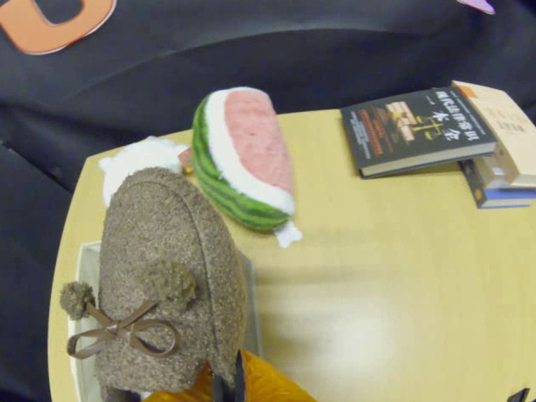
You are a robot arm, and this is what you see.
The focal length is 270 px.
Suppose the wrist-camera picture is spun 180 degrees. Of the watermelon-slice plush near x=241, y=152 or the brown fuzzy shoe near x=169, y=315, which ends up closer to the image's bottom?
the watermelon-slice plush

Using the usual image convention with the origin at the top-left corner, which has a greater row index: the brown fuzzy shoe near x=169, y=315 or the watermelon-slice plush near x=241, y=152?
the brown fuzzy shoe

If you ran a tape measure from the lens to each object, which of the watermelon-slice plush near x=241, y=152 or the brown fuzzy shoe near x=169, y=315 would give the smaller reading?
the brown fuzzy shoe

